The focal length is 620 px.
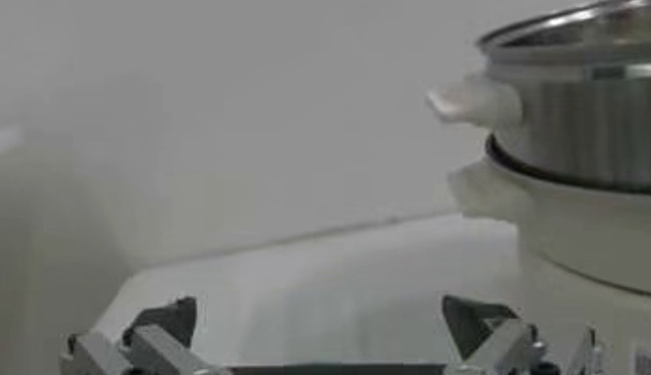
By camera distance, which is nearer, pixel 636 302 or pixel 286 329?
pixel 636 302

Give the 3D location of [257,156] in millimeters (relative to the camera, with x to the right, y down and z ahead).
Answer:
(-81, -37, 726)

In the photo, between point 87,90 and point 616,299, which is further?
point 87,90

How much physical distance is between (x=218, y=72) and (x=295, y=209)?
0.609ft

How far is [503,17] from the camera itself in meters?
0.680

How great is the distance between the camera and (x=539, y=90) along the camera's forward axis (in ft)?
1.087

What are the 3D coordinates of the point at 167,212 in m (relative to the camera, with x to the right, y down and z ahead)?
(-0.194, 0.031, 0.746)

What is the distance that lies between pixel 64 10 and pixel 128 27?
0.249 ft

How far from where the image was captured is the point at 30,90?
2.309 feet

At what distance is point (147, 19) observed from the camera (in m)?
0.682

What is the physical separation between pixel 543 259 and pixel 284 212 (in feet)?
1.355

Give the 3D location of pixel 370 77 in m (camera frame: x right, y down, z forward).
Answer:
(0.050, -0.124, 0.699)

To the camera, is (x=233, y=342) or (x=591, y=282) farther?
(x=233, y=342)

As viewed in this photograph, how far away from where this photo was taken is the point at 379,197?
740 mm

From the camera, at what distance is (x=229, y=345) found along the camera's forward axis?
1.769 ft

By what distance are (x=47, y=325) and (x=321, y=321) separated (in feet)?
1.430

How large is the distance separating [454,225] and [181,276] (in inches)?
12.54

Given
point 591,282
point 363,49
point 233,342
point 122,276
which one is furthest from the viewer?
point 122,276

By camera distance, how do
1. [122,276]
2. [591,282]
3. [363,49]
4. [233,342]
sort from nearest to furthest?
[591,282] → [233,342] → [363,49] → [122,276]

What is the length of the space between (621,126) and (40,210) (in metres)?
0.670

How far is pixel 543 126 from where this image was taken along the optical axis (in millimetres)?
338

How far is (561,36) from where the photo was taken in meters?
0.478

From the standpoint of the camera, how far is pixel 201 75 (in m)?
0.700
